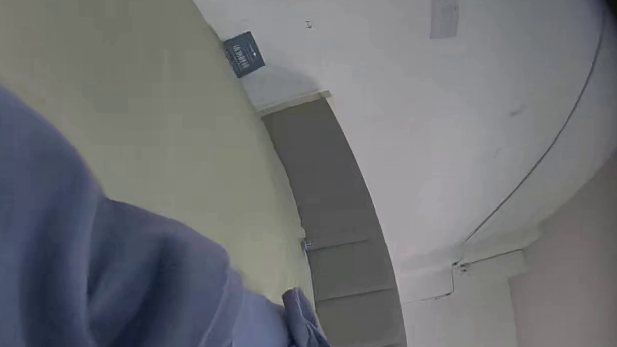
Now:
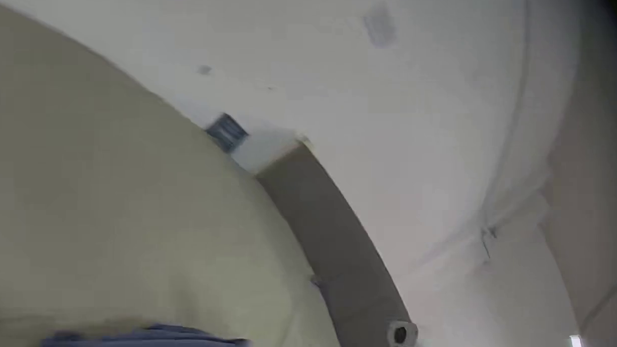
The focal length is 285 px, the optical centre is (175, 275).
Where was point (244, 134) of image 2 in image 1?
[260, 63]
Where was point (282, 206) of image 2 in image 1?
[282, 155]
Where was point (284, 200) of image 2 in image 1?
[286, 149]
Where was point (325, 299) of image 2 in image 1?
[309, 273]
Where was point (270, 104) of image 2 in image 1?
[302, 42]
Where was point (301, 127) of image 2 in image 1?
[325, 81]
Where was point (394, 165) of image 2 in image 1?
[400, 167]
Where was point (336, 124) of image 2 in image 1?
[363, 96]
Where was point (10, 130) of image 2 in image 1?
out of view
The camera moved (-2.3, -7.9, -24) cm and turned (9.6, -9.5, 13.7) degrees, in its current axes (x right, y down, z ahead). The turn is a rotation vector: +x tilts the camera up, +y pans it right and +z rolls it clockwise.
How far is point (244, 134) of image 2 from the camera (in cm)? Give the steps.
Same point in image 1: (260, 63)
Lens distortion: too large to triangulate
Depth by eye ≈ 116.6 cm
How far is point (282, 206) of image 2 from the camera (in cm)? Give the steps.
Same point in image 1: (282, 155)
Lens distortion: too large to triangulate
Depth by eye ≈ 117.6 cm
